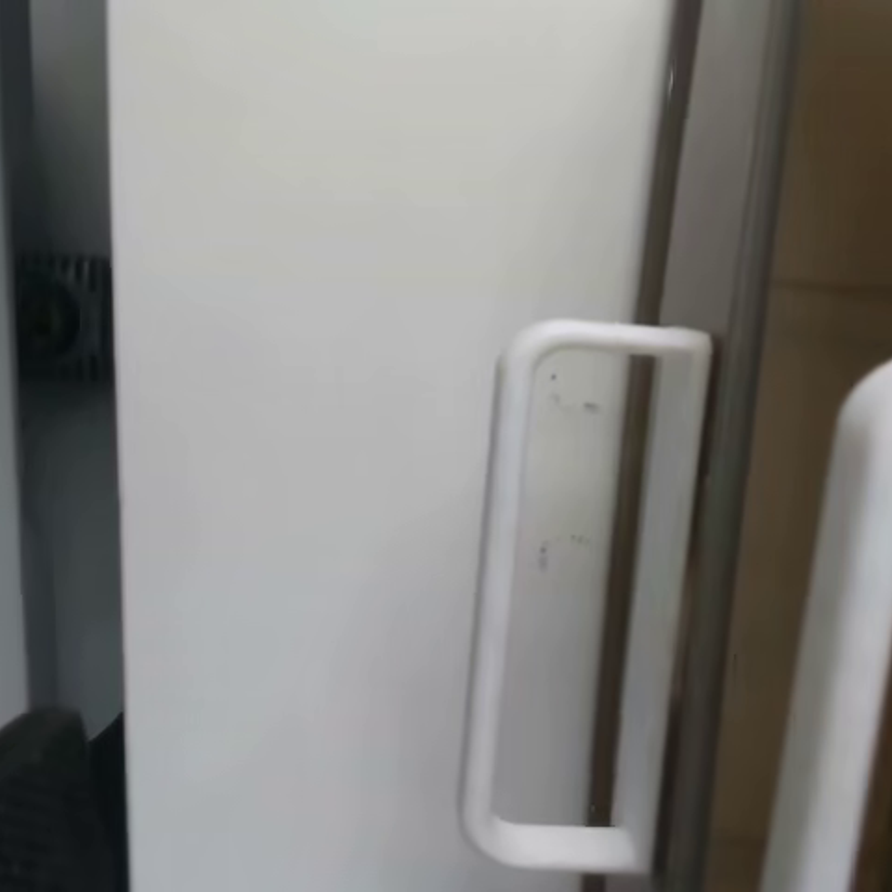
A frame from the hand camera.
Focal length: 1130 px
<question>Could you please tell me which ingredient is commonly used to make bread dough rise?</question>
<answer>Yeast</answer>
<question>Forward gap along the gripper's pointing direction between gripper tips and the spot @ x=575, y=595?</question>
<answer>140 millimetres</answer>
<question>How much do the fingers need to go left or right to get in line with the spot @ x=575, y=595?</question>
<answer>right 20 millimetres</answer>
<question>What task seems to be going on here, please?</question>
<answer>The gripper or robot seems to be opening or closing a white door or drawer by its handle.</answer>
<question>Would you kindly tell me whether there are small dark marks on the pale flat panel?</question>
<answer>Yes, there are a few.</answer>
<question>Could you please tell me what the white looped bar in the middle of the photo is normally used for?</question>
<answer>Pulling something open or shut</answer>
